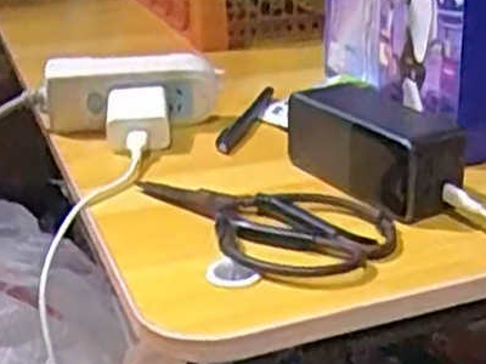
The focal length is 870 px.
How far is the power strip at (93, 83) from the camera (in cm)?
65.8
